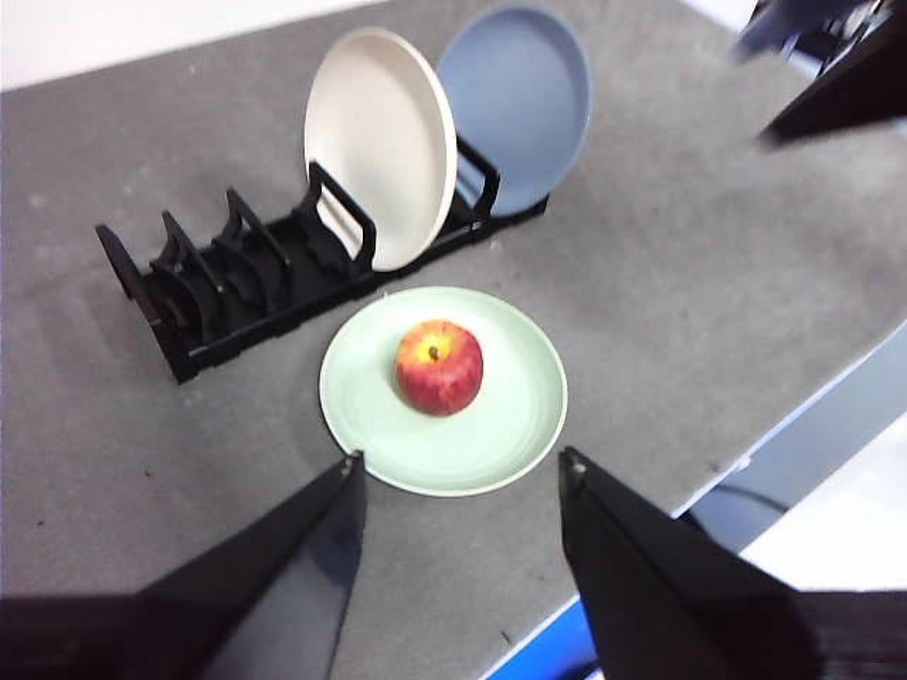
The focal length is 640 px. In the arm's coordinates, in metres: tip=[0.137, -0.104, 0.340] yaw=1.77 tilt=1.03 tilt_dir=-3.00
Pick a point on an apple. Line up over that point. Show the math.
Apple: at (437, 366)
Spot straight below the gripper: below the image
Gap right in the image ≈ 0.005 m
Gap up in the image ≈ 0.223 m
Image right, in the arm's axes = (cos(yaw), sin(yaw)) = (cos(1.77), sin(1.77)) = (-0.198, 0.980)
Image up, in the arm's axes = (-sin(yaw), cos(yaw)) = (-0.980, -0.198)
Move = gap right × image right + gap up × image up = 0.005 × (-0.198, 0.980) + 0.223 × (-0.980, -0.198) = (-0.220, -0.039) m
Goal = tip + move = (0.137, -0.104) + (-0.220, -0.039) = (-0.083, -0.143) m
Distance to move = √((-0.220)² + (-0.039)²) = 0.223 m
Already lined up (within 0.02 m)? 0.223 ≥ 0.02, so no
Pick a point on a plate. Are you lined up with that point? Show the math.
Plate: at (510, 427)
Spot straight below the gripper: below the image
Gap right in the image ≈ 0.070 m
Gap up in the image ≈ 0.209 m
Image right, in the arm's axes = (cos(yaw), sin(yaw)) = (cos(1.77), sin(1.77)) = (-0.198, 0.980)
Image up, in the arm's axes = (-sin(yaw), cos(yaw)) = (-0.980, -0.198)
Move = gap right × image right + gap up × image up = 0.070 × (-0.198, 0.980) + 0.209 × (-0.980, -0.198) = (-0.219, 0.027) m
Goal = tip + move = (0.137, -0.104) + (-0.219, 0.027) = (-0.082, -0.077) m
Distance to move = √((-0.219)² + 0.027²) = 0.221 m
Lined up (within 0.02 m)? 0.221 ≥ 0.02, so no
